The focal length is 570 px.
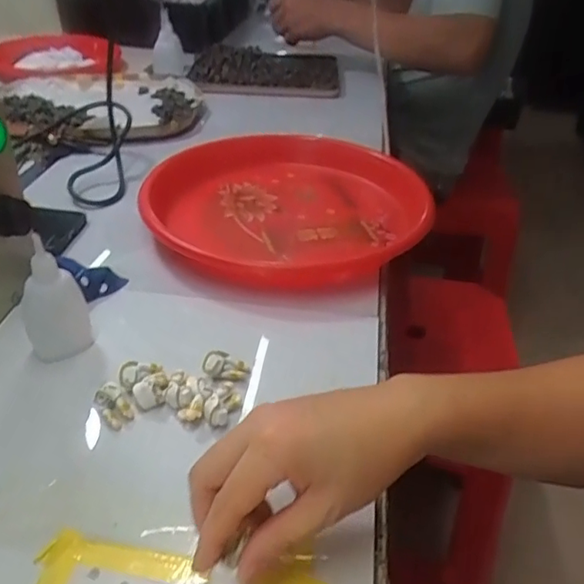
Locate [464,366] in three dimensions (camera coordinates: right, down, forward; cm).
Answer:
(29.0, 12.5, 96.1)

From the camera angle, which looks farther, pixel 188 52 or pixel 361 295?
pixel 188 52

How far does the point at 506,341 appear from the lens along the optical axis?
3.128ft

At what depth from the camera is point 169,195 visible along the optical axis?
1.866 ft

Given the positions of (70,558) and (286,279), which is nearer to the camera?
(70,558)

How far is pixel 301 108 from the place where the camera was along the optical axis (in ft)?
3.115

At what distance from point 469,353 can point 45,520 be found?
2.489 ft

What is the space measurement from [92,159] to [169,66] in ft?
1.364

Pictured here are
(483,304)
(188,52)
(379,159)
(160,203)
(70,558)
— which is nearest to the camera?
(70,558)

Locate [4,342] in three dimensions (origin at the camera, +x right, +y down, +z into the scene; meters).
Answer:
(-0.206, 0.036, 0.412)

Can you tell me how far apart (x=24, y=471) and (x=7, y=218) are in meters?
0.200

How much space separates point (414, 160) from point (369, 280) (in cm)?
78.9

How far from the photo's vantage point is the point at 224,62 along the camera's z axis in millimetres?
985

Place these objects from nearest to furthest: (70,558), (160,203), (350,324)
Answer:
1. (70,558)
2. (350,324)
3. (160,203)

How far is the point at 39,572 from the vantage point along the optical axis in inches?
11.75

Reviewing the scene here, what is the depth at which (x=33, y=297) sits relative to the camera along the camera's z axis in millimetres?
404

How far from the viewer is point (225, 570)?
27.3 centimetres

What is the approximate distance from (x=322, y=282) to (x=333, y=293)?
0.016 meters

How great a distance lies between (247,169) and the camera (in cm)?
66.9

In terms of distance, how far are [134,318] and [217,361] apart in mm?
108

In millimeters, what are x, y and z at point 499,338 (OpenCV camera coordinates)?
(342, 77, 946)

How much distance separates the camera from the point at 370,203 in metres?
0.674

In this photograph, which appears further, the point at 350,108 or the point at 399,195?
the point at 350,108
